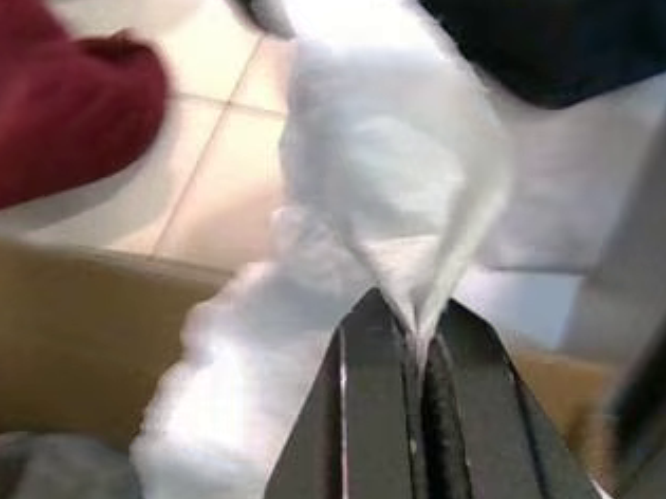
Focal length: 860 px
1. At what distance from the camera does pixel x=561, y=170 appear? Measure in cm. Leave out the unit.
63.5
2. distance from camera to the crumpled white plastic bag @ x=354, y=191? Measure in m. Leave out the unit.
0.104
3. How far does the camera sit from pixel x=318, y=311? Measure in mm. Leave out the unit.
124
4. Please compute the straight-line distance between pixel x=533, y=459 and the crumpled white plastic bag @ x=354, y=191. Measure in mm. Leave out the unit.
39
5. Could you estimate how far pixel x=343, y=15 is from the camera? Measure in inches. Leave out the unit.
4.4
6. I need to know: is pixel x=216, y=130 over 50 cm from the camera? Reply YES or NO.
YES
